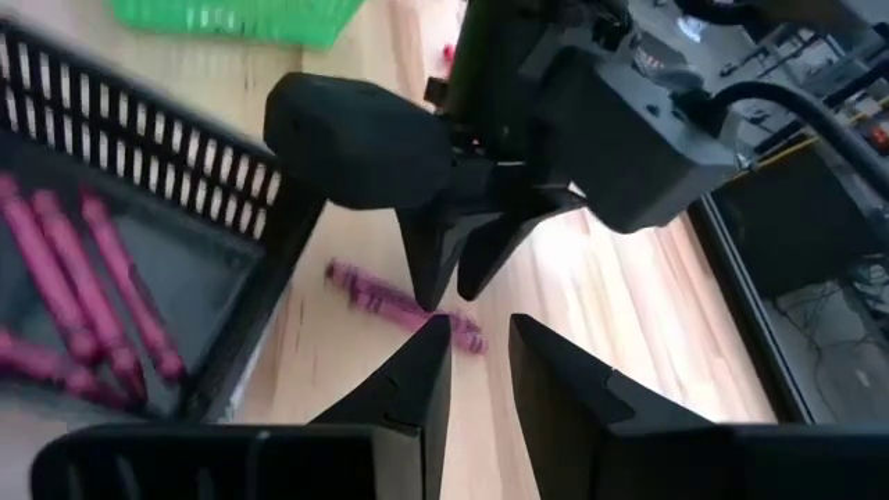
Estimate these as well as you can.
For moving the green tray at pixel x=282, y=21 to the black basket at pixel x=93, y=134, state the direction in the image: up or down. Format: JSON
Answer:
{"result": "down"}
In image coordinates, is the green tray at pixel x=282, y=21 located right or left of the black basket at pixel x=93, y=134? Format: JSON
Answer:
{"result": "right"}
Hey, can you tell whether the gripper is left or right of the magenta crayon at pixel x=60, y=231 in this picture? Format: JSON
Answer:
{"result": "right"}
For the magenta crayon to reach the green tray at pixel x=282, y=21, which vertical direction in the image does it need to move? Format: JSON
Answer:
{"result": "up"}
